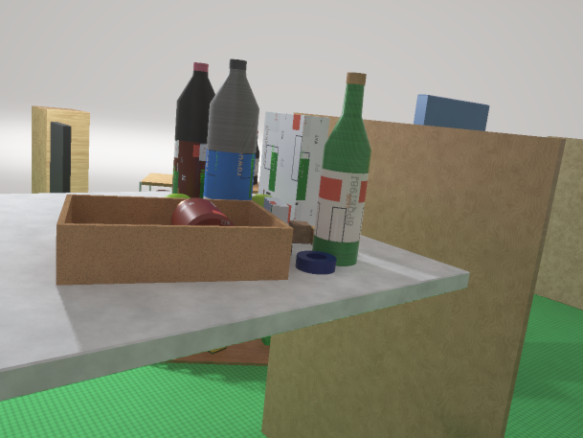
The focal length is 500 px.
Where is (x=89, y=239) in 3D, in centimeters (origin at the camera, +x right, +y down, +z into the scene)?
(-24.5, 2.4, 60.6)

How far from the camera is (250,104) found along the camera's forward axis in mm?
855

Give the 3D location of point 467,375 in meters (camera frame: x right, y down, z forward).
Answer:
(0.387, 0.343, 1.109)

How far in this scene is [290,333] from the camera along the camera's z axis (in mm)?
1594

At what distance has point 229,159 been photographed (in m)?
0.86

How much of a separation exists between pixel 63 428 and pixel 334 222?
137.4 centimetres

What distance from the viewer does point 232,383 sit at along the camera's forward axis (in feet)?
6.67

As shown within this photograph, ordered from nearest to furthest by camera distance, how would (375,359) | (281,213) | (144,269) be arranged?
(144,269)
(281,213)
(375,359)

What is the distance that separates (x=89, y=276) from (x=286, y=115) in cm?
54.1

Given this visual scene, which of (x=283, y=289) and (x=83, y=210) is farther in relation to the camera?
(x=83, y=210)

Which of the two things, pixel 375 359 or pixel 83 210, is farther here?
pixel 375 359

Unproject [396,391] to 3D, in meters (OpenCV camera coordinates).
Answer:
(0.265, 0.433, 1.268)

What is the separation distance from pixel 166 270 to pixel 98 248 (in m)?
0.09

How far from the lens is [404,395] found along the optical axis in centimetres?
125.0

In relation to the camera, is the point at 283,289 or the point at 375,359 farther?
the point at 375,359

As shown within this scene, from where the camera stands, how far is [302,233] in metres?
0.91

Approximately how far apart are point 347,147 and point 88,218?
417 mm

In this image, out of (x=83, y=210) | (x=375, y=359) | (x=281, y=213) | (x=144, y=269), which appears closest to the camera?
(x=144, y=269)

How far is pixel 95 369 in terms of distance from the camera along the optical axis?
466 mm

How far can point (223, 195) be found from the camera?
872 mm

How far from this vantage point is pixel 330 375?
1.46 meters

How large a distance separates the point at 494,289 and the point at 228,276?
0.63m

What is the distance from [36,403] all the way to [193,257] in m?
1.49
